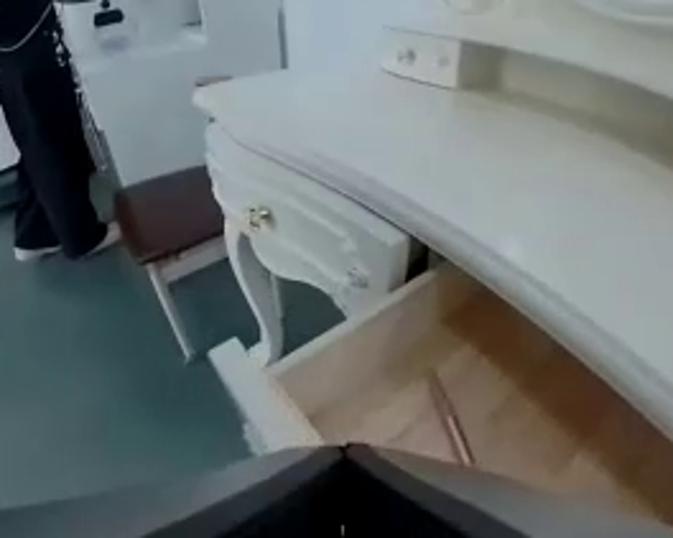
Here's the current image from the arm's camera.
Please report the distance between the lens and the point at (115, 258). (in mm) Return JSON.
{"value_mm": 1472}
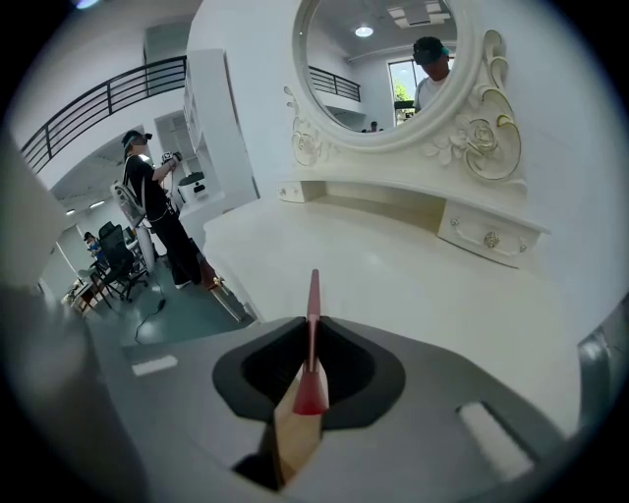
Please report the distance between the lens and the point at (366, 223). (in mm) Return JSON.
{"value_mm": 315}
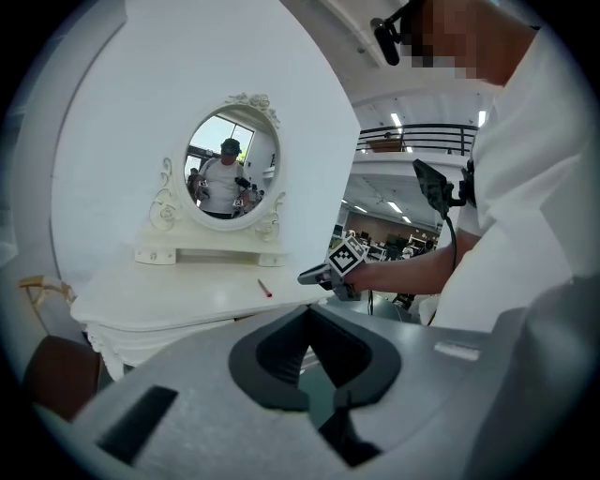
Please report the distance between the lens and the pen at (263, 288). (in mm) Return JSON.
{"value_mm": 553}
